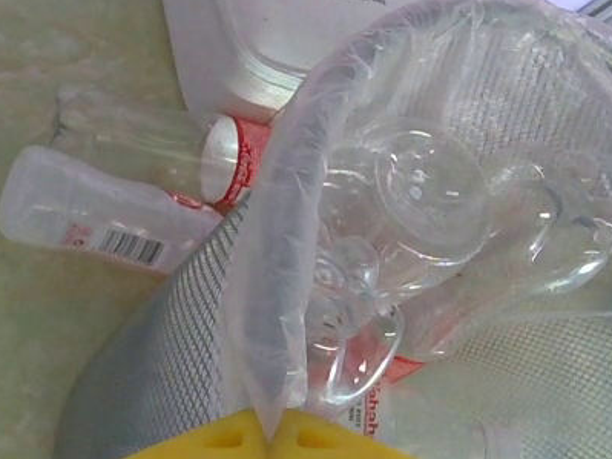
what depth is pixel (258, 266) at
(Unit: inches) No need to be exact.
Its depth is about 4in.

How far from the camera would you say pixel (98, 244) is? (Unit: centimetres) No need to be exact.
The depth is 35cm.

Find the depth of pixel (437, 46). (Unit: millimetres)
Depth: 168mm.

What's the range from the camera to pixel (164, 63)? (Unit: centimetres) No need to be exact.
Maybe 46cm.

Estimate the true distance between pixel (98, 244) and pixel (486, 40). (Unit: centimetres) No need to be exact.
That's roughly 26cm.

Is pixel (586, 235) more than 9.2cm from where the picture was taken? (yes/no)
Yes

